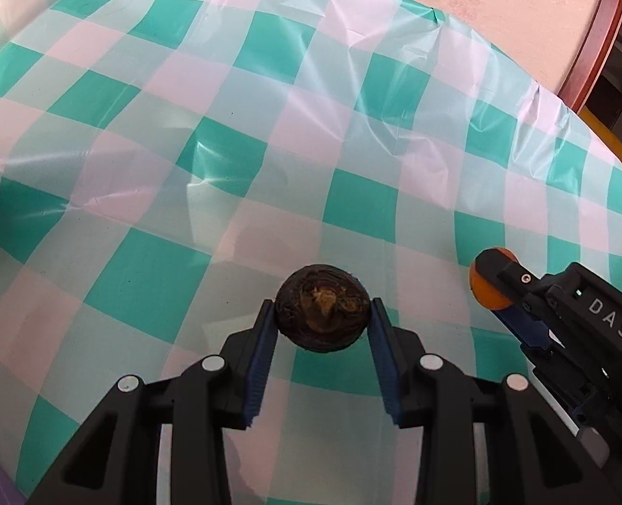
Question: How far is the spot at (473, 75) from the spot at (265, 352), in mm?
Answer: Somewhere around 274 millimetres.

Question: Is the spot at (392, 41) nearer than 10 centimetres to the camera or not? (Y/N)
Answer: N.

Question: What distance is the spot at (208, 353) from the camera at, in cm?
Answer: Looks like 12.5 centimetres.

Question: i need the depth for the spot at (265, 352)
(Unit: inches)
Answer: It's about 3.6 inches away.

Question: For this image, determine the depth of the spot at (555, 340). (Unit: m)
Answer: About 0.126 metres.

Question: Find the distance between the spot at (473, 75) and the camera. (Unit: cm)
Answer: That's 20.1 centimetres.

